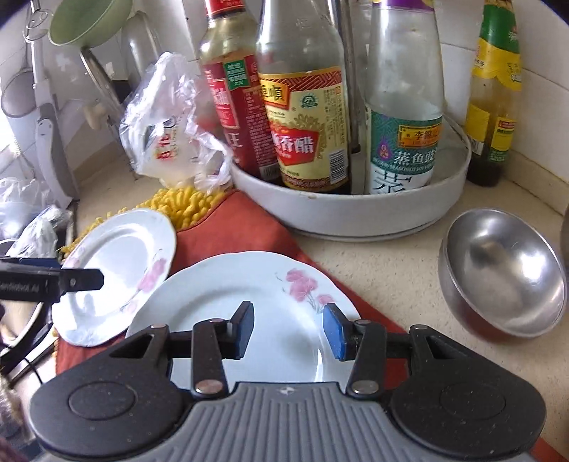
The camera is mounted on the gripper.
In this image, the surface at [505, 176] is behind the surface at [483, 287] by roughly 111 mm.
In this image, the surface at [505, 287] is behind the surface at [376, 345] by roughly 77 mm.
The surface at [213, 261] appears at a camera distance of 206 mm.
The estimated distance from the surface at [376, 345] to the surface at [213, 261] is 157 mm.
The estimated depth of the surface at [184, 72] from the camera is 184 mm.
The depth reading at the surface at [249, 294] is 199 mm.
